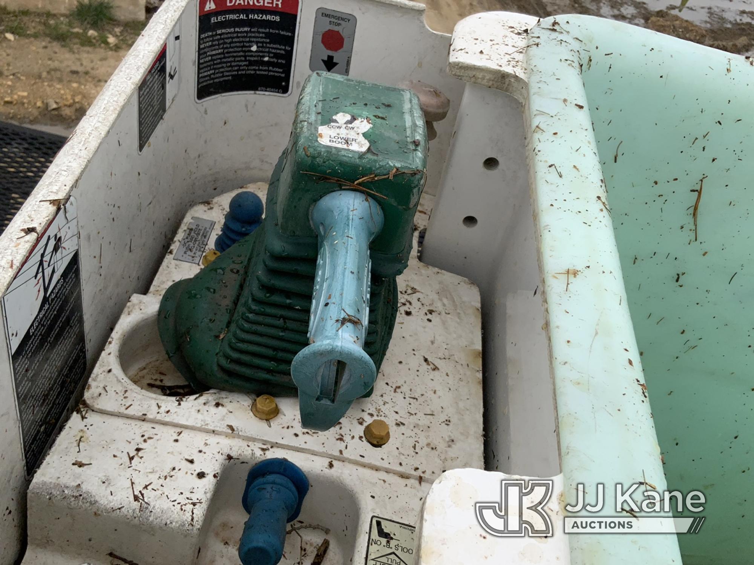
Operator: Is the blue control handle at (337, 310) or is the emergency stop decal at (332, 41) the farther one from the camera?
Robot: the emergency stop decal
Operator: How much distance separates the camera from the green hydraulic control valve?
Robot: 0.785 m
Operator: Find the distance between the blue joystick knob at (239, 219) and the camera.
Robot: 0.946 m
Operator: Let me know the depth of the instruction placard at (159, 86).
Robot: 0.878 m
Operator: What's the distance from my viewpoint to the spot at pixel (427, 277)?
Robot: 0.970 m
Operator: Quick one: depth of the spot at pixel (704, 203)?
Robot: 0.880 m
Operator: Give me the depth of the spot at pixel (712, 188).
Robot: 0.876 m
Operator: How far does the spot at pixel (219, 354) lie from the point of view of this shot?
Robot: 0.827 m
